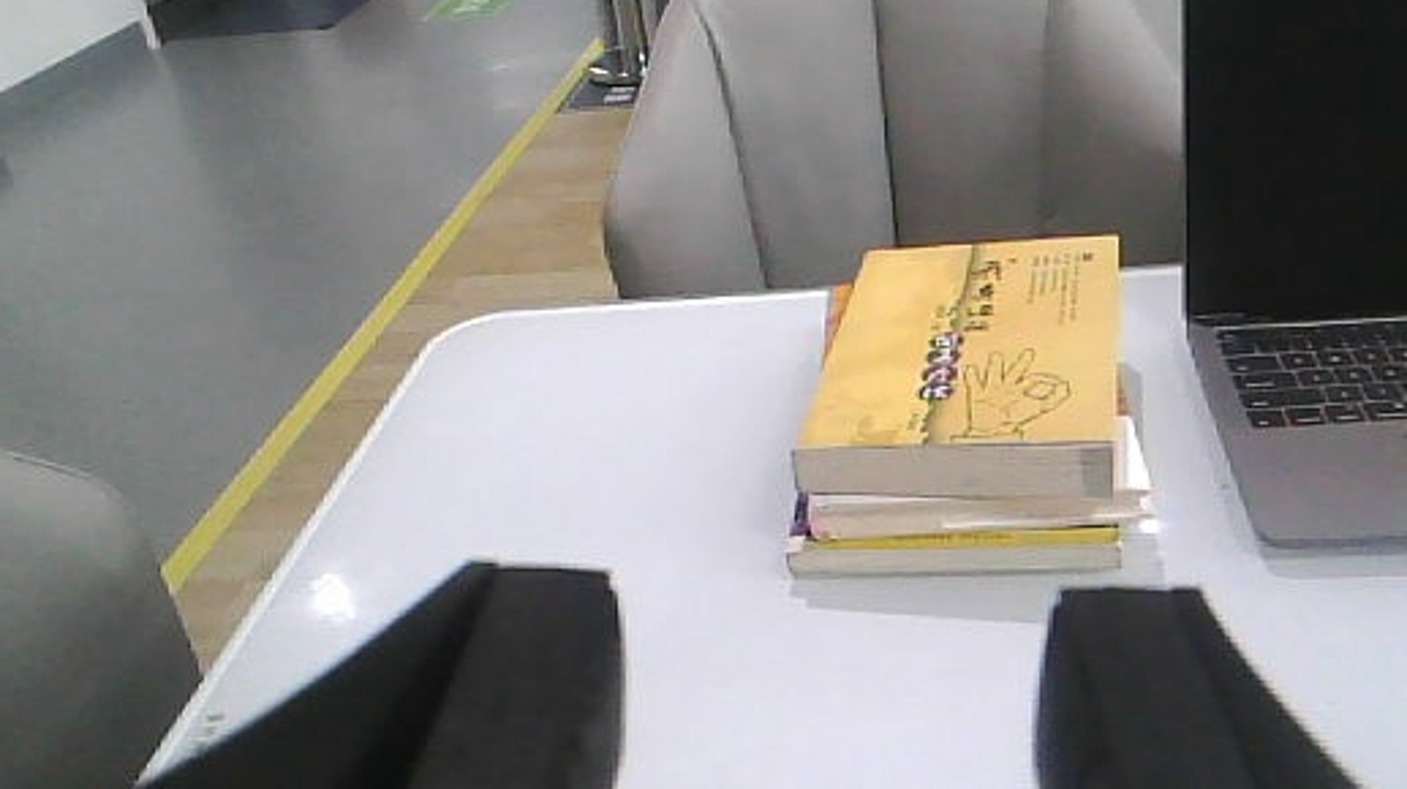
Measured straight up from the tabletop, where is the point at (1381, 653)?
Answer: 0.0 centimetres.
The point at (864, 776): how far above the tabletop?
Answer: 0.0 centimetres.
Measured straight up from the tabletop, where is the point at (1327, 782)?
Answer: 32.4 centimetres.
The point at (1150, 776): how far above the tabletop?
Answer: 32.5 centimetres.
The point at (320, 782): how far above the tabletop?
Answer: 33.6 centimetres.
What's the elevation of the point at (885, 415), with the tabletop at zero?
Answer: 6.3 centimetres.
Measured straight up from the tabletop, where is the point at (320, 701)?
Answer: 33.4 centimetres.
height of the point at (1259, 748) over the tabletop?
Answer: 32.3 centimetres.
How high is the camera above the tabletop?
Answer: 39.2 centimetres.
